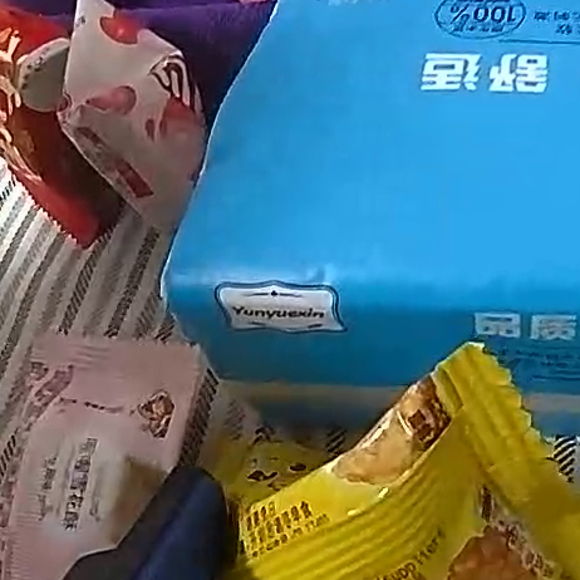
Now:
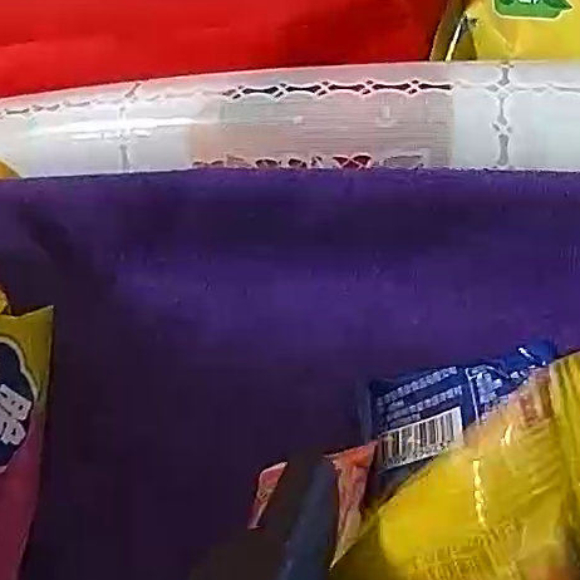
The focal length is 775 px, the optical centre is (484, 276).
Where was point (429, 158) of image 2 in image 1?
out of view
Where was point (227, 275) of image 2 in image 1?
out of view
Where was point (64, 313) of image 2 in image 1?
out of view
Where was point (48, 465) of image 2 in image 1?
out of view
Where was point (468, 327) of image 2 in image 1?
out of view
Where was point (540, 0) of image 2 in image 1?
out of view
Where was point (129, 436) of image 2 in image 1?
out of view
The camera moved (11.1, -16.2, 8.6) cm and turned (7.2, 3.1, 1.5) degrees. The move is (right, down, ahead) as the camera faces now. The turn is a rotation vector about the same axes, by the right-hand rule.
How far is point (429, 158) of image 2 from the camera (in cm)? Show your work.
In image 1: out of view, so can't triangulate
Depth by eye: about 22.6 cm
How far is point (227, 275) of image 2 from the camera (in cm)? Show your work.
In image 1: out of view, so can't triangulate
Depth by eye: about 23.6 cm
